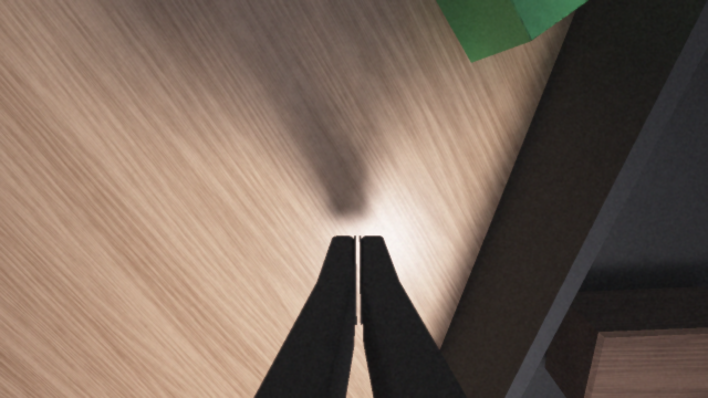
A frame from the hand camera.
Need depth of the block @ 633,344 from the camera. (in centimeters) Leave out the unit.
Answer:
11.4
How far does the camera sit from the spot at pixel 199,334? (in centimeters) Leave out the unit.
Answer:
15.1
How far from the camera would you say the spot at pixel 461,174 is? (in centimeters) Leave out the unit.
Answer:
12.6
Which has more distance from the camera: the tray @ 586,187 or the spot at pixel 405,156?
Answer:
spot at pixel 405,156
What distance is the spot at pixel 560,372 from the camera at? (in centimeters) Leave out the unit.
Answer:
13.8
Tell me the distance from the viewpoint to the spot at pixel 197,104. (in centimeters) Leave out the unit.
Answer:
11.9
Can you tell me whether the spot at pixel 528,137 or the spot at pixel 9,395 is closer to the camera?
Answer:
spot at pixel 528,137
I'm wondering how far the tray @ 586,187 is from the block @ 633,344. (in centimeters) Leave out the unit.
Answer:
7.5
